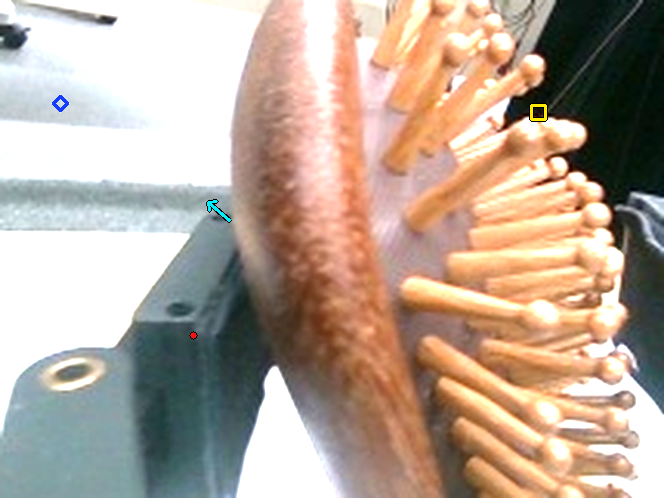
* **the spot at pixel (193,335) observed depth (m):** 0.08
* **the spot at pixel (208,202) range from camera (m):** 1.45
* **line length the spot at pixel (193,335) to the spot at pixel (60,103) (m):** 1.63
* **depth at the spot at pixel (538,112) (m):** 1.35
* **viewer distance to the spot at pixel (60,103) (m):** 1.56
